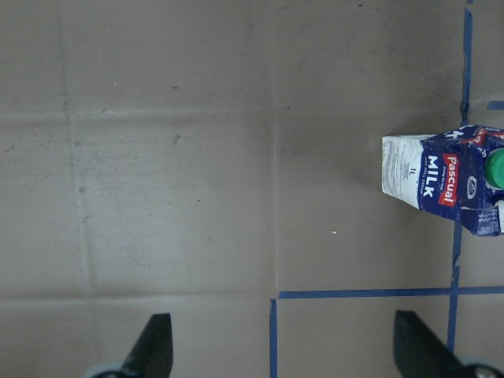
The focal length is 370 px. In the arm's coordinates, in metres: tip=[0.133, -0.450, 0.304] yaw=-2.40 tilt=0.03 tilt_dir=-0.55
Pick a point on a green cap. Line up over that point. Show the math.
Green cap: at (492, 167)
Spot straight below the gripper: (267, 216)
Error right in the picture ≈ 0.161 m
Error up in the picture ≈ 0.062 m
Picture right, in the arm's axes = (cos(yaw), sin(yaw)) = (cos(-2.40), sin(-2.40)) = (-0.737, -0.675)
Picture up, in the arm's axes = (-sin(yaw), cos(yaw)) = (0.675, -0.737)
Move = error right × picture right + error up × picture up = 0.161 × (-0.737, -0.675) + 0.062 × (0.675, -0.737) = (-0.077, -0.154) m
Goal = tip + move = (0.133, -0.450) + (-0.077, -0.154) = (0.056, -0.604) m
Distance to move = √((-0.077)² + (-0.154)²) = 0.172 m
Lined up to begin with (within 0.02 m)? 0.172 ≥ 0.02, so no
